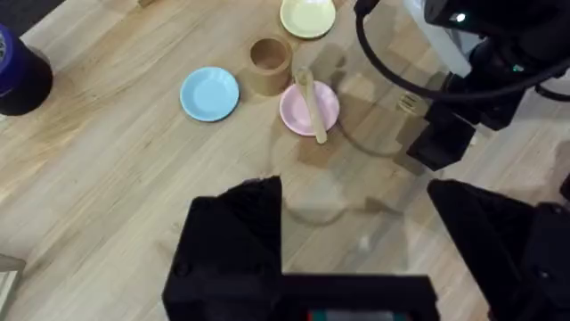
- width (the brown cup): 5.3 cm
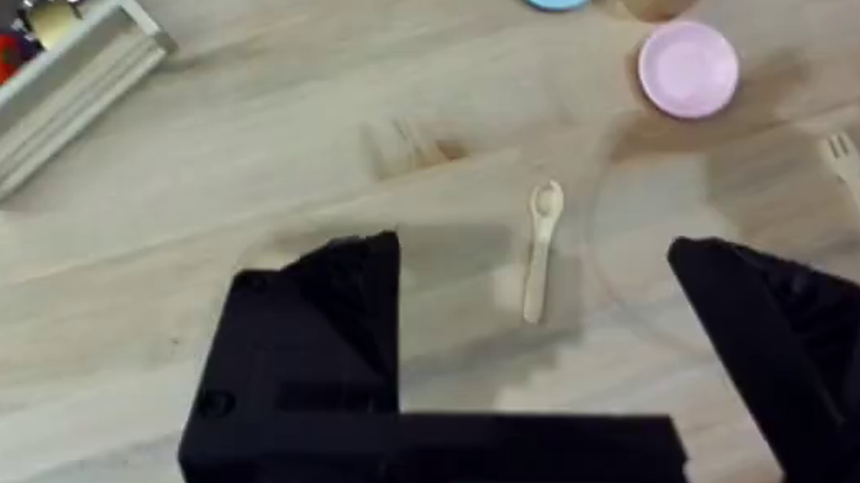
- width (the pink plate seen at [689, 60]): 7.9 cm
